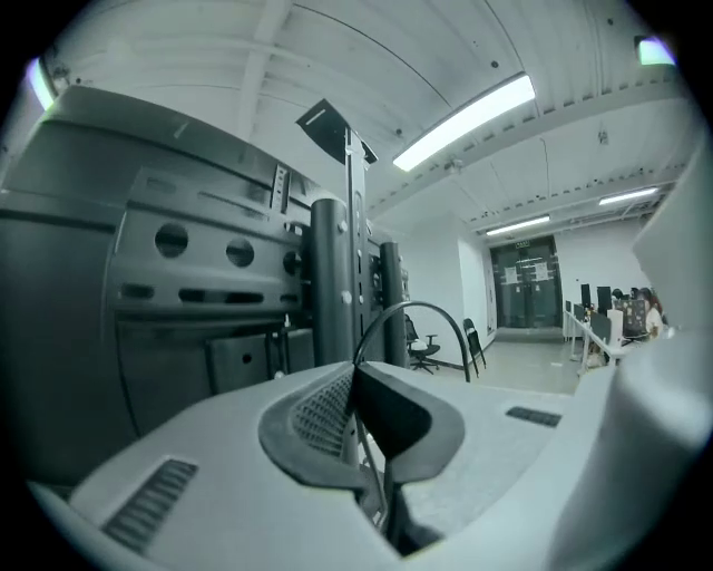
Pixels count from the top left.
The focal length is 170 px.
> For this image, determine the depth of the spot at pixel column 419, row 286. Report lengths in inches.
The spot at pixel column 419, row 286 is at a depth of 138.8 in.
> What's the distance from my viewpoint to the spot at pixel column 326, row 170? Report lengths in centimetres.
Seen from the camera, the spot at pixel column 326, row 170 lies at a depth of 181.6 cm.
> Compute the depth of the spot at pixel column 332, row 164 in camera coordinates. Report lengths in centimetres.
The spot at pixel column 332, row 164 has a depth from the camera of 173.2 cm.
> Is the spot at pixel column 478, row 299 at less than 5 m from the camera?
yes
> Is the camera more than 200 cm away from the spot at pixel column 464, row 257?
yes
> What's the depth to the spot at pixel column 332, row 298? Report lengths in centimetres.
The spot at pixel column 332, row 298 sits 19.7 cm from the camera.
